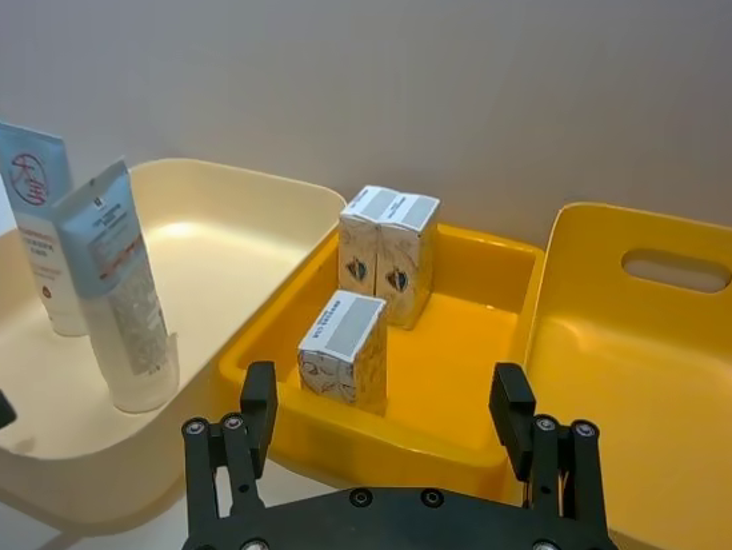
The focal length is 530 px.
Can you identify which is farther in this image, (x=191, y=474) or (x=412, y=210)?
(x=412, y=210)

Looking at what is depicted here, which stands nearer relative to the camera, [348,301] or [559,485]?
[559,485]

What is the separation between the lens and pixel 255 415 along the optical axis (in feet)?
0.491

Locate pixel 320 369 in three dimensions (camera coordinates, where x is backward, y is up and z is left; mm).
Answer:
(-297, -53, 26)

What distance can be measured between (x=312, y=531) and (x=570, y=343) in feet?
1.282

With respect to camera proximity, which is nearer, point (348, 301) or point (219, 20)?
point (348, 301)

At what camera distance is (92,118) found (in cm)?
59.9

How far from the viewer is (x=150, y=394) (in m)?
0.372

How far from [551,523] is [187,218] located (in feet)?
1.800

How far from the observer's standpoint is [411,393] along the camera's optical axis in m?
0.406

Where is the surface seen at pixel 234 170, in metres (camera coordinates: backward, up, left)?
(-0.552, 0.111, 0.140)

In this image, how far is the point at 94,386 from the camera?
0.398m

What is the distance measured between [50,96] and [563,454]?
0.685 m

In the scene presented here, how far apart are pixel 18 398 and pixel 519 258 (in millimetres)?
418

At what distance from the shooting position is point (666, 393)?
1.360ft

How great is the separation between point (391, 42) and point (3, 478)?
407 mm

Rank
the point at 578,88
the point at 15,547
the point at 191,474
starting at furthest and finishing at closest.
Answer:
1. the point at 578,88
2. the point at 15,547
3. the point at 191,474

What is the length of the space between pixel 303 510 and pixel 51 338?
0.412m

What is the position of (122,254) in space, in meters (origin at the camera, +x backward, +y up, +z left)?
(-0.325, 0.013, 0.154)

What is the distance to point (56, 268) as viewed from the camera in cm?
40.3

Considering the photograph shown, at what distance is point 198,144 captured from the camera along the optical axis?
560 mm

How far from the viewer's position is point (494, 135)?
43.4 centimetres

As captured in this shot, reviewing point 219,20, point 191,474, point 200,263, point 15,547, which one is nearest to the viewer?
point 191,474
